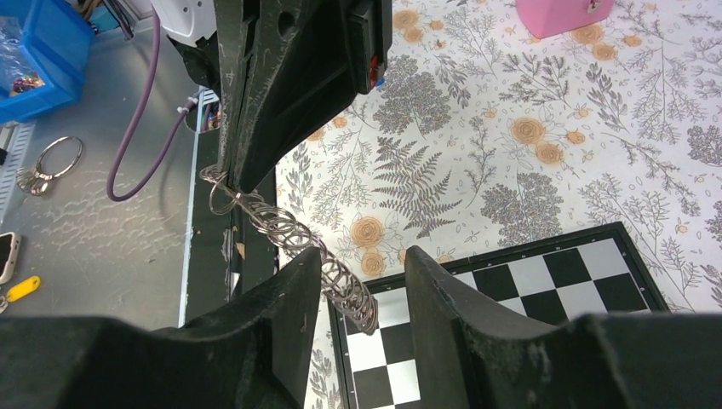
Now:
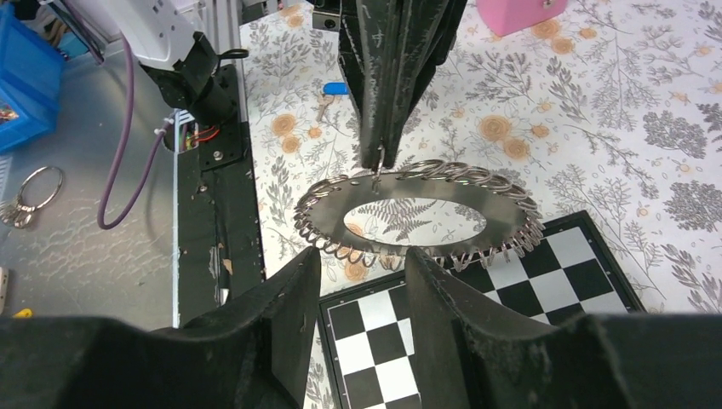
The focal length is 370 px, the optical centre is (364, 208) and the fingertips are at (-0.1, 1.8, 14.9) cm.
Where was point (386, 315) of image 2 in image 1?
[401, 313]
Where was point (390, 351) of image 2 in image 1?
[403, 351]
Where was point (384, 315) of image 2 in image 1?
[399, 313]
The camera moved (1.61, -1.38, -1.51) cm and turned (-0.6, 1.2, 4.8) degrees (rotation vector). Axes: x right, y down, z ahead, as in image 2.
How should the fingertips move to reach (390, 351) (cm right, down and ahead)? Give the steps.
In image 1: (403, 351)
Lens distortion: small
Corrected for the turn = (403, 351) rotated by (0.6, -1.2, -4.8) degrees = (407, 343)
Parallax in x = 407 − 390 = 17 px
Pixels from centre = 407 − 364 = 43 px
Depth = (focal length × move right − pixels from centre × move ahead) ÷ parallax = (370 × 1.61 − 43 × (-1.51)) ÷ 17 = (595.7 − (-64.93)) ÷ 17 = 660.63 ÷ 17 = 38.9 cm
Right of the camera = (x − centre x) × depth ÷ focal length = (390 − 364) × 38.9 ÷ 370 = 2.7 cm
Down from the camera = (y − centre y) × depth ÷ focal length = (351 − 208) × 38.9 ÷ 370 = 15.0 cm
Offset = (right, down, depth) − fingertips = (2.7, 15.0, 38.9) − (-0.1, 1.8, 14.9) = (2.8, 13.2, 24.0) cm
Would closing now pinch that exact spot? no
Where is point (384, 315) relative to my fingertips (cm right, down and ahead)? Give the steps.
In image 1: (399, 313)
Lens distortion: small
Corrected for the turn = (399, 313) rotated by (0.6, -1.2, -4.8) degrees = (400, 306)
Parallax in x = 400 − 384 = 16 px
Pixels from centre = 400 − 364 = 36 px
Depth = (focal length × move right − pixels from centre × move ahead) ÷ parallax = (370 × 1.61 − 36 × (-1.51)) ÷ 16 = (595.7 − (-54.36)) ÷ 16 = 650.06 ÷ 16 = 40.6 cm
Right of the camera = (x − centre x) × depth ÷ focal length = (384 − 364) × 40.6 ÷ 370 = 2.2 cm
Down from the camera = (y − centre y) × depth ÷ focal length = (315 − 208) × 40.6 ÷ 370 = 11.7 cm
Offset = (right, down, depth) − fingertips = (2.2, 11.7, 40.6) − (-0.1, 1.8, 14.9) = (2.3, 9.9, 25.7) cm
Would closing now pinch that exact spot? no
